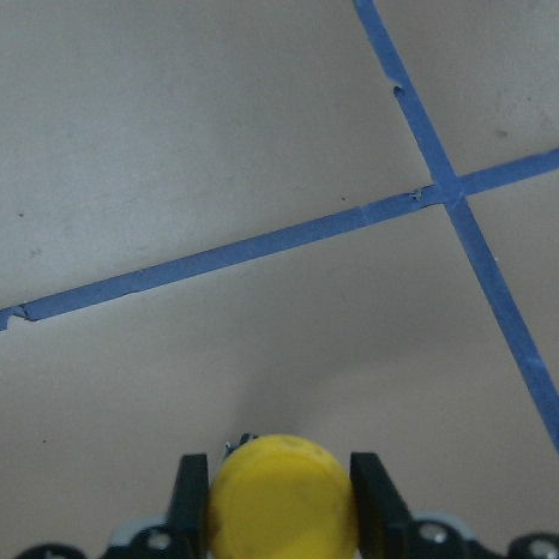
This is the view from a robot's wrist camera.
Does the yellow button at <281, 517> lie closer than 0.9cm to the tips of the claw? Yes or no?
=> No
